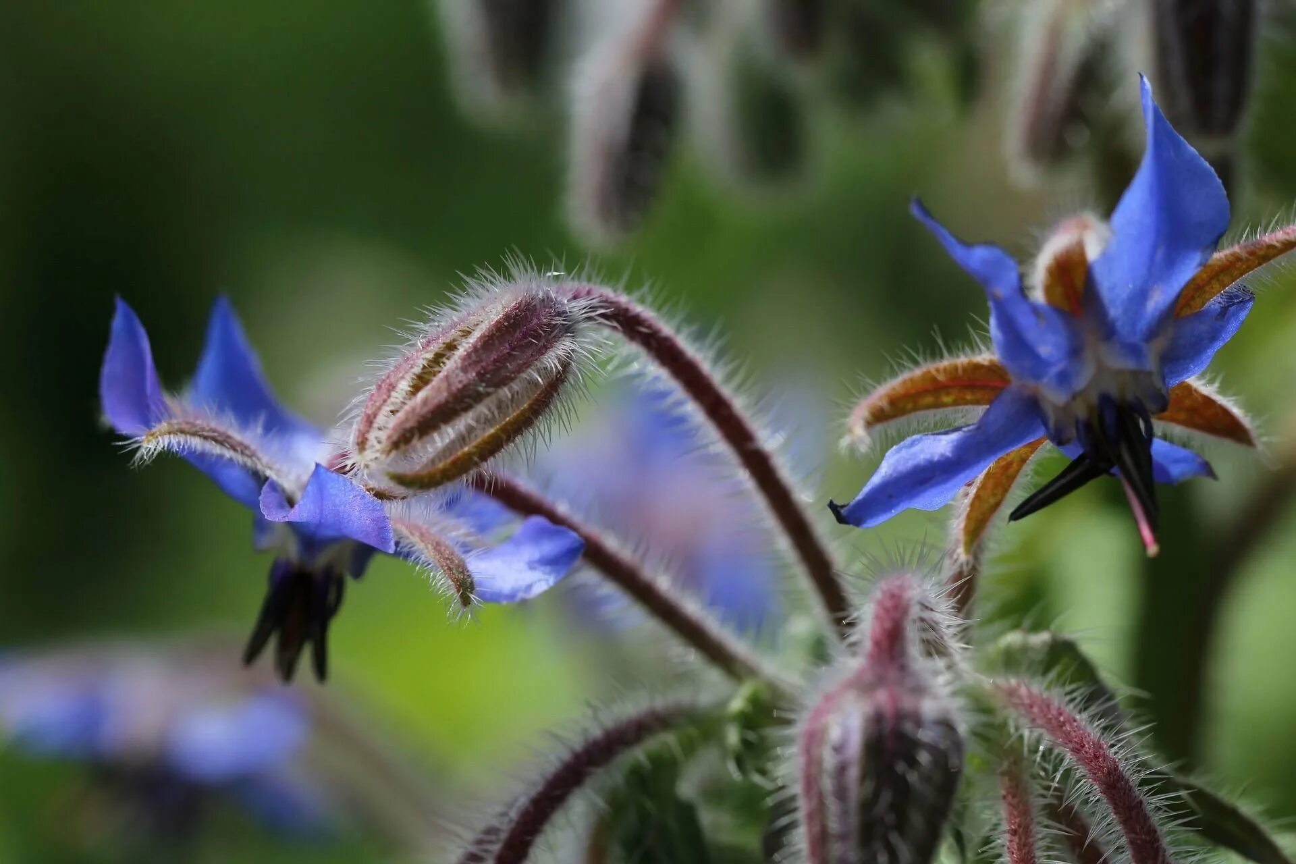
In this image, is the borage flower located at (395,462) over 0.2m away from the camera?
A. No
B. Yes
A
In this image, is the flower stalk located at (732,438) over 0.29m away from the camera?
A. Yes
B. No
B
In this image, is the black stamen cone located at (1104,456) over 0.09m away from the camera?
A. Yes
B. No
A
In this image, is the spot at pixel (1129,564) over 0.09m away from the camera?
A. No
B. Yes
B
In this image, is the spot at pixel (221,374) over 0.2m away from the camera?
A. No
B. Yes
A
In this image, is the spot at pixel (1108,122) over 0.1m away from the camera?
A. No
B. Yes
B
